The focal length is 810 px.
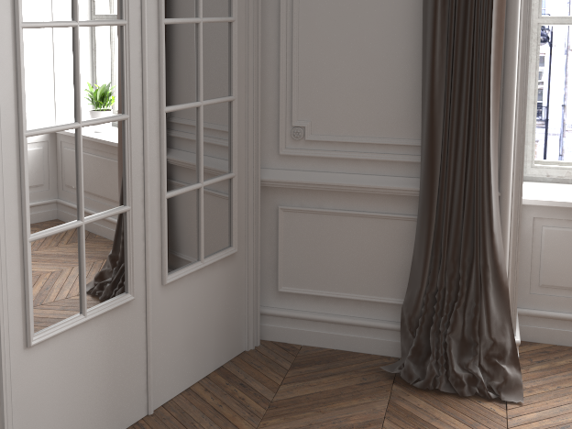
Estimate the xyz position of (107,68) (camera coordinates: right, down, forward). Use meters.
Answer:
(-0.61, -0.50, 2.71)

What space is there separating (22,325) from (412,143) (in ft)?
6.00

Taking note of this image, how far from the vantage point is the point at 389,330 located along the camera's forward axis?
377cm

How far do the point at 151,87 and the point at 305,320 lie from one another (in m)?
1.44

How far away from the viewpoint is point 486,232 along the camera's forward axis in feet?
11.3

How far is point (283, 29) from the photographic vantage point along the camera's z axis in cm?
356

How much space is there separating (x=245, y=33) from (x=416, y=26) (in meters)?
0.73

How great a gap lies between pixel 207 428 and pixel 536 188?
1.96m

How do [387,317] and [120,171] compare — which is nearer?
[120,171]

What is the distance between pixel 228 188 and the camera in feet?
11.5

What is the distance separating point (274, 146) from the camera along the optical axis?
3711 millimetres

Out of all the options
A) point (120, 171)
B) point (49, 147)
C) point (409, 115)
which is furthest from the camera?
point (409, 115)

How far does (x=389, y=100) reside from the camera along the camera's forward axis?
3539mm

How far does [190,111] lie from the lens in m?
3.17

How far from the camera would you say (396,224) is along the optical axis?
3661 mm

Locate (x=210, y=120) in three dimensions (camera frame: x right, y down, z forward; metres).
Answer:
(-0.31, -0.38, 3.30)

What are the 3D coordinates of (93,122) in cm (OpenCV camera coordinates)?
(-65, -31, 267)

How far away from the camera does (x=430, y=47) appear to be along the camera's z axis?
332cm

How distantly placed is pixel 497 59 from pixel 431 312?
1101mm

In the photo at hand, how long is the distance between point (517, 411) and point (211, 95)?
1.72 meters

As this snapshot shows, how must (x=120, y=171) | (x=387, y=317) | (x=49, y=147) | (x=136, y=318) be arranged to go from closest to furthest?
(x=49, y=147), (x=120, y=171), (x=136, y=318), (x=387, y=317)

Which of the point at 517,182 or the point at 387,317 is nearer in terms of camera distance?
the point at 517,182
